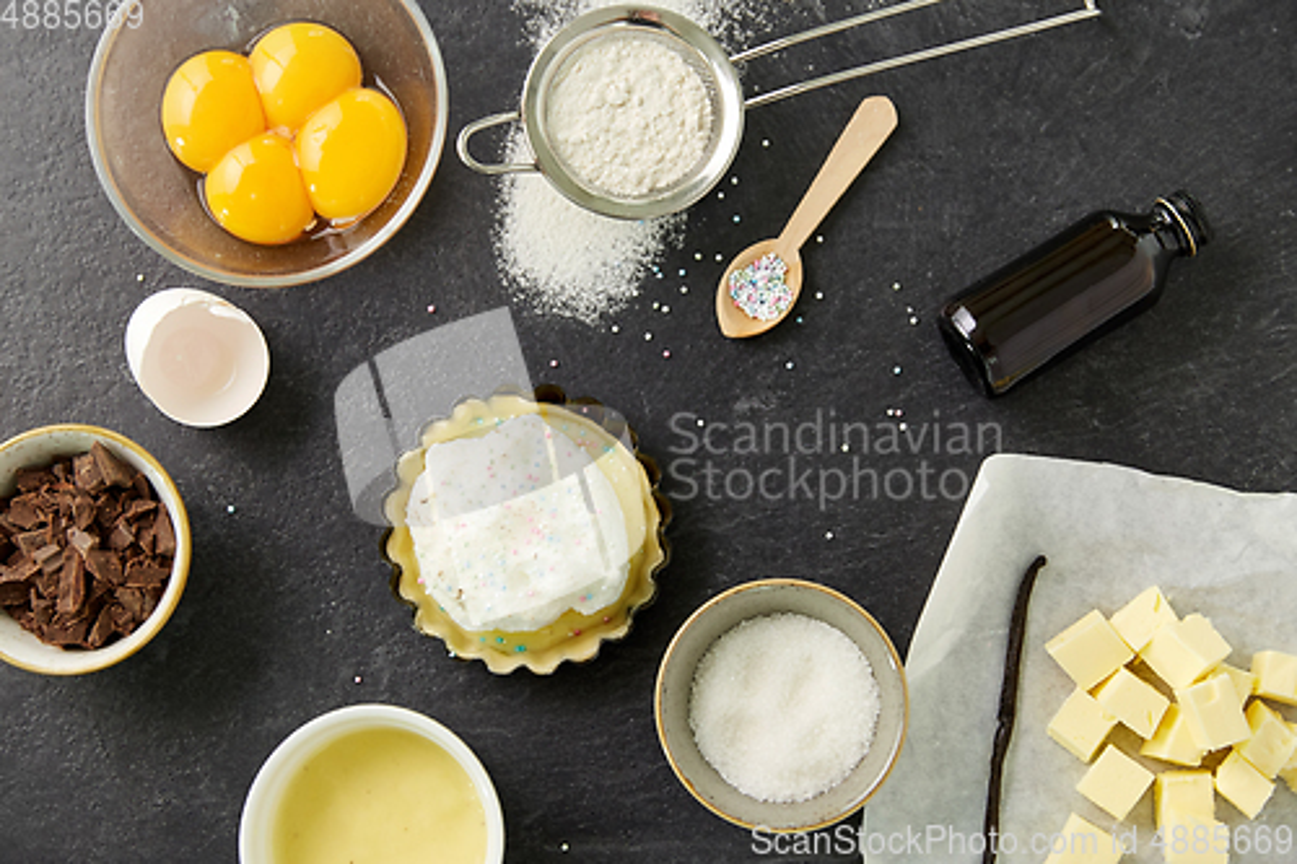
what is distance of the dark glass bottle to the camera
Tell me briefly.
The dark glass bottle appears at a camera distance of 17.7 inches.
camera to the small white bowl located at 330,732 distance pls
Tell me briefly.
The camera is separated from the small white bowl located at 330,732 by 17.1 inches.
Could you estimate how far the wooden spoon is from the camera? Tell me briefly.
The range from the camera to the wooden spoon is 18.6 inches.
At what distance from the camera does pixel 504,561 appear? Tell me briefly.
Relative to the camera, pixel 504,561 sits at a depth of 17.3 inches.
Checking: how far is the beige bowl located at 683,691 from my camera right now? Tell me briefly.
The distance between the lens and the beige bowl located at 683,691 is 17.5 inches.
